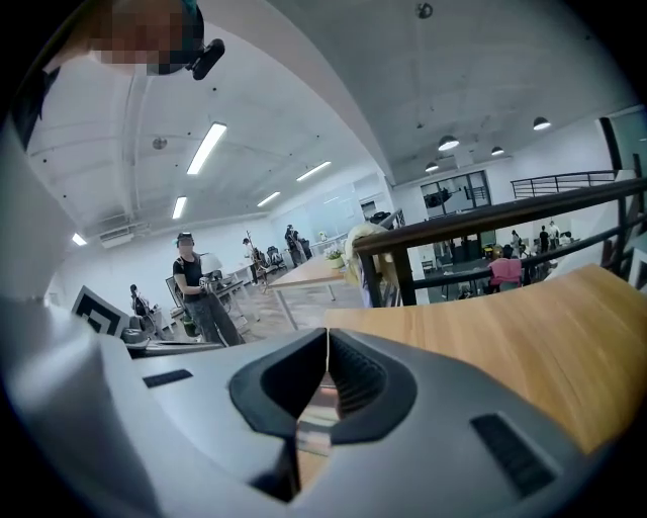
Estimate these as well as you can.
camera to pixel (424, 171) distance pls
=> Roughly 475.2cm
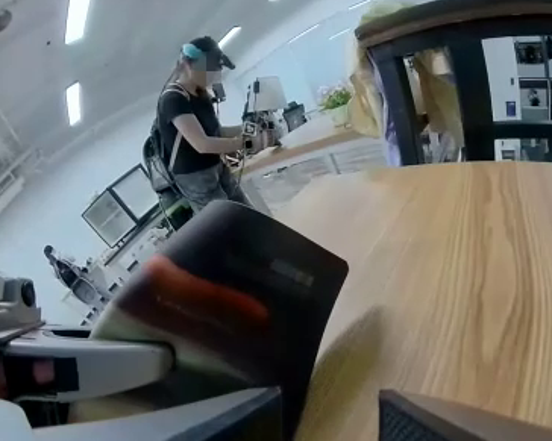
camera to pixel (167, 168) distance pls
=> Roughly 133.1cm
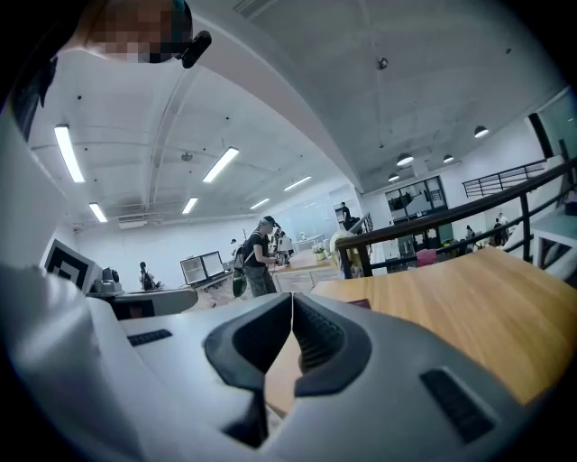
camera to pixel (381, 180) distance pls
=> Roughly 533.1cm
